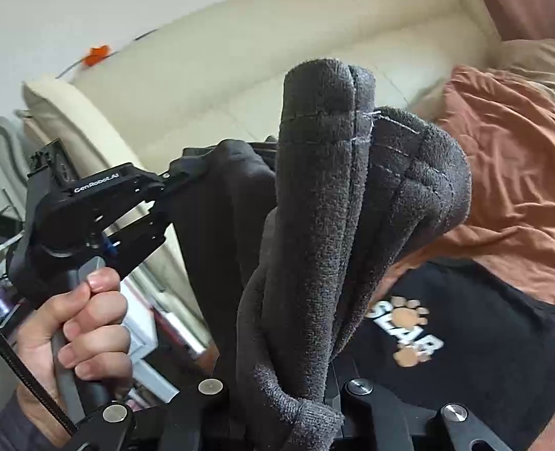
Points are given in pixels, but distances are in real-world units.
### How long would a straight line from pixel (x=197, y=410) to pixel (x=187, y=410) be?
0.1 in.

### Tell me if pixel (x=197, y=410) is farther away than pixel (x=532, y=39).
Nope.

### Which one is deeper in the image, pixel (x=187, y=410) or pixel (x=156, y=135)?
Pixel (x=156, y=135).

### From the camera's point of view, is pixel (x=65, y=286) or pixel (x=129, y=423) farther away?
Pixel (x=65, y=286).

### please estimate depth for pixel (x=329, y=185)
2.5 in.

